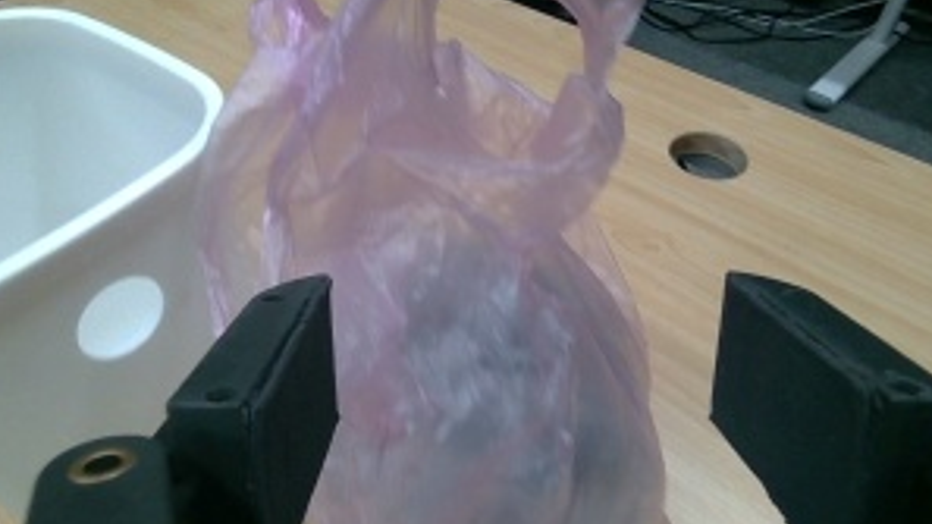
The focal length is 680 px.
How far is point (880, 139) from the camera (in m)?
1.490
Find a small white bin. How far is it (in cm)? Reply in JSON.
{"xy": [10, 324], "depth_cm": 15.9}
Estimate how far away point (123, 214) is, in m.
0.167
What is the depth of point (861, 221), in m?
0.396
